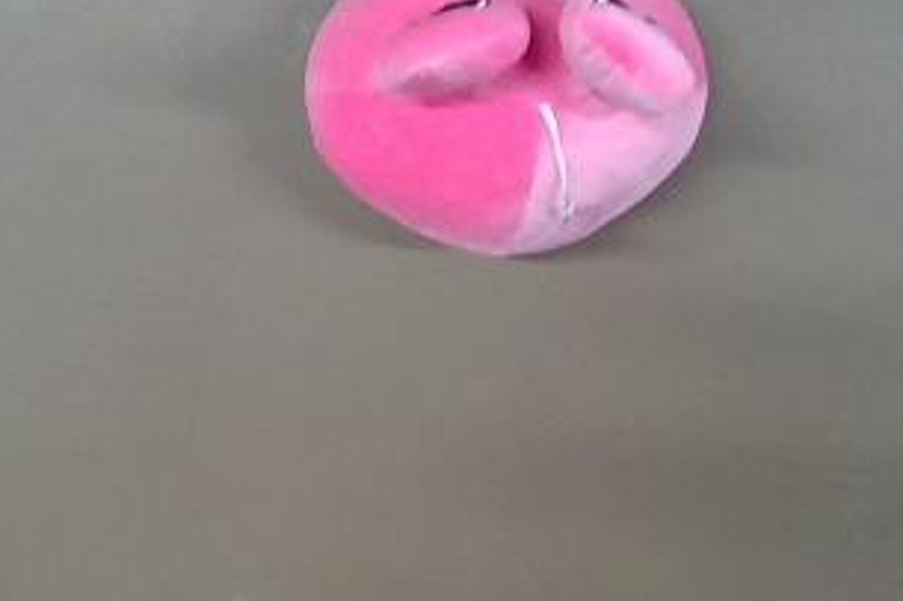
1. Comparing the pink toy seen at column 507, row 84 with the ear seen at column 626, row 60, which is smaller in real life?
ear
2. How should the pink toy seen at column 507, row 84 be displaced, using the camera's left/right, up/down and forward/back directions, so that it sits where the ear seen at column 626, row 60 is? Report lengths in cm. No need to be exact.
right 4, up 0, back 3
